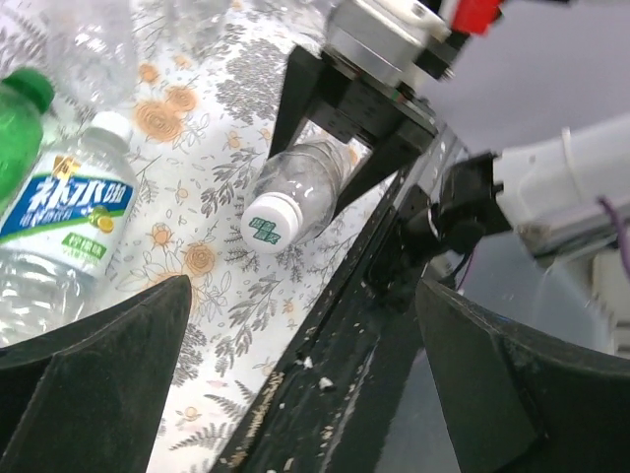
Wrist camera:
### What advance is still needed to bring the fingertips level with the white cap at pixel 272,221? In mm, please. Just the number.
55

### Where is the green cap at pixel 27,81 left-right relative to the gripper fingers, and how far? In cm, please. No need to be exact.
left 21

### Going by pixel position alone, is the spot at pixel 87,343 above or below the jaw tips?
below

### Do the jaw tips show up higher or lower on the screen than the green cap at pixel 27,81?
lower

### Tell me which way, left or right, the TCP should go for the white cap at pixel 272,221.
left

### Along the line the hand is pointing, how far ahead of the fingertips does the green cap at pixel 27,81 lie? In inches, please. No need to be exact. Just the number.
7

